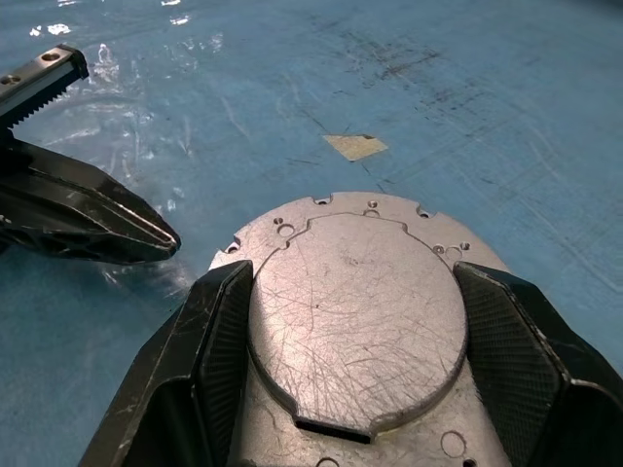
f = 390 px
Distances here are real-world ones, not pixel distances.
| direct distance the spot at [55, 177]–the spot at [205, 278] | 7.7 centimeters. |
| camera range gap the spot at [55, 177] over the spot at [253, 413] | 4.5 centimeters. |
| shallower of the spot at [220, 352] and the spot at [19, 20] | The spot at [220, 352]. |
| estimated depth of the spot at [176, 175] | 20.1 centimeters. |
